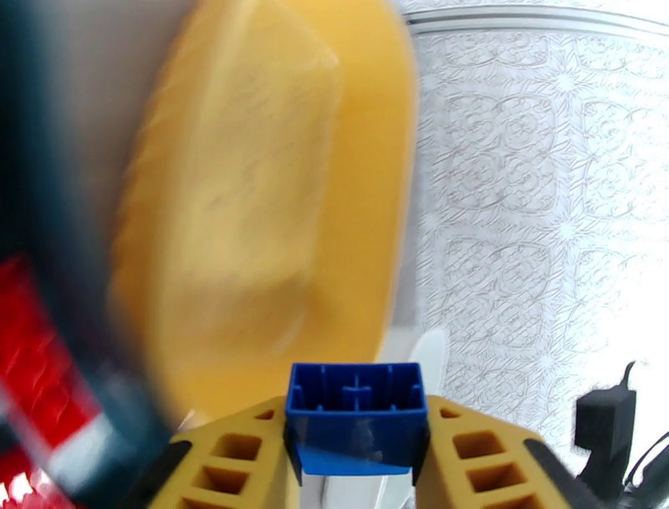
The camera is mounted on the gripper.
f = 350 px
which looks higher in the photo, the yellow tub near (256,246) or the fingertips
The yellow tub near (256,246) is higher in the photo.
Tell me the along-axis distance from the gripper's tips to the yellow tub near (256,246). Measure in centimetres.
Around 11.9 centimetres to go.
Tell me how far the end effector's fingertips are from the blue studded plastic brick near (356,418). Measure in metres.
The blue studded plastic brick near (356,418) is 0.026 metres away.
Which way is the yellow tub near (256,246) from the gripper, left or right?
Left!
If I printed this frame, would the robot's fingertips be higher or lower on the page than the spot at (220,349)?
The robot's fingertips are lower in the frame.
